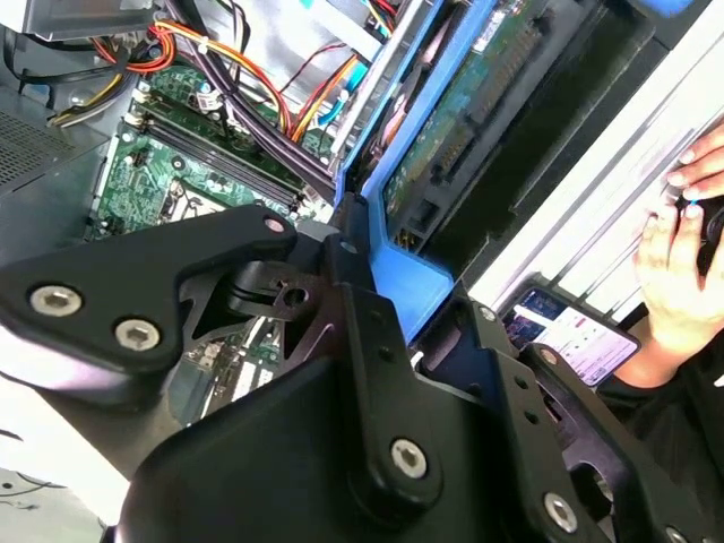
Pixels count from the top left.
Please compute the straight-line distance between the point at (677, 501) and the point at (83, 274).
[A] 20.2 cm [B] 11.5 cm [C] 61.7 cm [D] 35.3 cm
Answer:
[B] 11.5 cm
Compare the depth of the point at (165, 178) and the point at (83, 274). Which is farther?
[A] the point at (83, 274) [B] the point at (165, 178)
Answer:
[B] the point at (165, 178)
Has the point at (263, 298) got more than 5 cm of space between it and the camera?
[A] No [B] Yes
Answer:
[B] Yes
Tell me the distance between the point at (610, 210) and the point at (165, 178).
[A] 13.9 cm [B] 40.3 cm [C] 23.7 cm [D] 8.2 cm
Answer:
[B] 40.3 cm
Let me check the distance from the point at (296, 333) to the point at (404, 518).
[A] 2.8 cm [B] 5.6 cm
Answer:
[B] 5.6 cm
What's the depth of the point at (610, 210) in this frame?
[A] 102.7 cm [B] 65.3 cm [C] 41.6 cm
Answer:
[C] 41.6 cm
